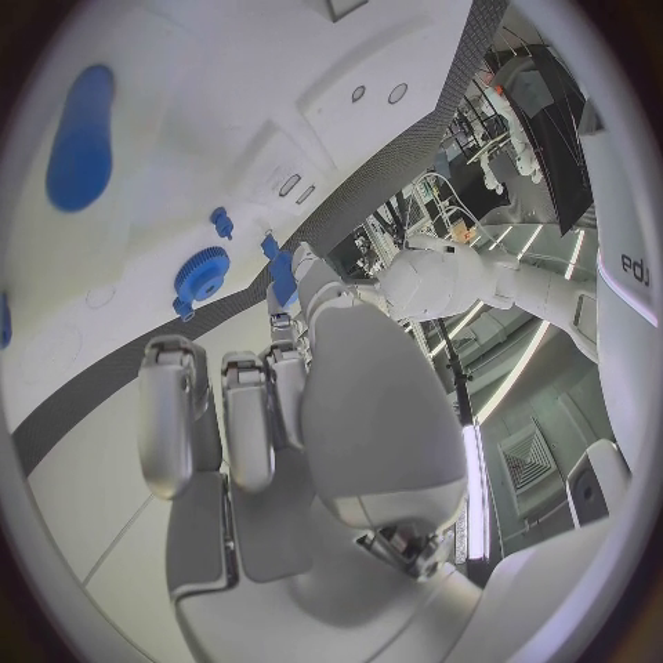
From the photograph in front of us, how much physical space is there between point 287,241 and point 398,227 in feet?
1.878

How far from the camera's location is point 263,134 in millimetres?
88

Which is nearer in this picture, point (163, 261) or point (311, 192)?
point (163, 261)

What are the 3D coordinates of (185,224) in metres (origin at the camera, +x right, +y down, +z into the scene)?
(-0.099, -0.061, 0.103)

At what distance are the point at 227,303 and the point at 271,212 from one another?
8.39 inches

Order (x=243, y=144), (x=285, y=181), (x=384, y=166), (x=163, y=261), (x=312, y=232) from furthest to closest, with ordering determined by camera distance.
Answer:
(x=312, y=232), (x=384, y=166), (x=285, y=181), (x=163, y=261), (x=243, y=144)

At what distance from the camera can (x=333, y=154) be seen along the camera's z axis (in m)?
0.150

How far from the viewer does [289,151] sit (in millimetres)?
115

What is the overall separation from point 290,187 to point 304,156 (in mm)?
31

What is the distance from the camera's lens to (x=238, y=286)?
0.298 metres

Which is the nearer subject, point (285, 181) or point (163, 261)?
point (163, 261)

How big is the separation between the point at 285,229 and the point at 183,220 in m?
0.160

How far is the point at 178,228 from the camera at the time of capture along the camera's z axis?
0.330 feet

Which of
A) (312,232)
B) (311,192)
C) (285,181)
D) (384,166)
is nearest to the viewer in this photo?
(285,181)

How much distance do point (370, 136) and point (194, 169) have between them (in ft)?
0.560

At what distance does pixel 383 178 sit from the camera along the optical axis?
0.324 meters

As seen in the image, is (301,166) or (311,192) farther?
(311,192)

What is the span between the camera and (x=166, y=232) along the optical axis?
0.093 metres

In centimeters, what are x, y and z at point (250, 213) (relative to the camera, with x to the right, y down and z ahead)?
(-7.0, -8.9, 15.4)

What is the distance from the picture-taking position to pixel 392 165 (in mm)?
286

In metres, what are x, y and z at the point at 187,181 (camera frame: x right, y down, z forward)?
(-0.080, -0.070, 0.077)

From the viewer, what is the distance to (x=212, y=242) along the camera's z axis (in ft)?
0.480
